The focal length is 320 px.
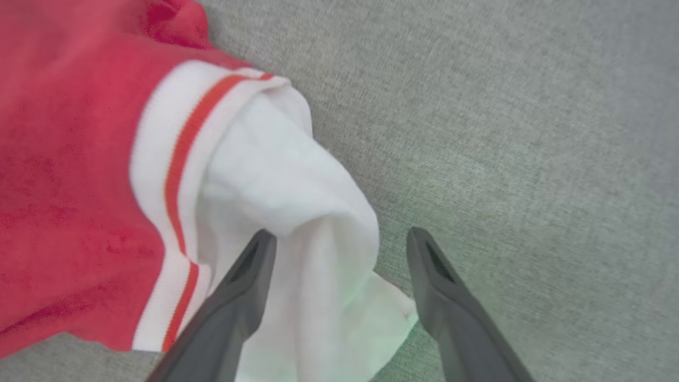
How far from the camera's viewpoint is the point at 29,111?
9.3cm

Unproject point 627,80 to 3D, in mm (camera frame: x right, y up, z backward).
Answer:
(133, 51, -146)

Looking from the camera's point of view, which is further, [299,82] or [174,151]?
[299,82]

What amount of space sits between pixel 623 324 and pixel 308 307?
0.136 meters

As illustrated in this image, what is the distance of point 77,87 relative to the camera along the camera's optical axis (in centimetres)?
9.3

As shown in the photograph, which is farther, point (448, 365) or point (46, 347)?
point (46, 347)

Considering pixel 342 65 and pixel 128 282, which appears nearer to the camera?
pixel 128 282

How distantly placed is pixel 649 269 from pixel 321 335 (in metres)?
0.145

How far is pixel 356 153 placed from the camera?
12.9 cm

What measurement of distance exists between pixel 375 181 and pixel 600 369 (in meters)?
0.122

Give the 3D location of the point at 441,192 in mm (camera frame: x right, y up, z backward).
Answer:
(41, -1, -131)

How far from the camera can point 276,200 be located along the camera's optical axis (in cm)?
9.4

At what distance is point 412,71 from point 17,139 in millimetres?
140

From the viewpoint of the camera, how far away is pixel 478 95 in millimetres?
136

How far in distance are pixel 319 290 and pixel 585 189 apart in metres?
0.121

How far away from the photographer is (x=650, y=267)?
5.48 inches

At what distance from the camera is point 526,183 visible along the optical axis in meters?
0.135

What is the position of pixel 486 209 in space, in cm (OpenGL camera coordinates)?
(6.0, -0.7, -13.3)

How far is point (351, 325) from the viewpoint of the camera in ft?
0.375

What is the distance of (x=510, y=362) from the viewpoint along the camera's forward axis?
0.064 metres

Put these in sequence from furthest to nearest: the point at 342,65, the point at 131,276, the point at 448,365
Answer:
the point at 342,65
the point at 131,276
the point at 448,365

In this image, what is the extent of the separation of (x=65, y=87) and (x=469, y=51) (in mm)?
149

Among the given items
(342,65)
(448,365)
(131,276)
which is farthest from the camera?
(342,65)
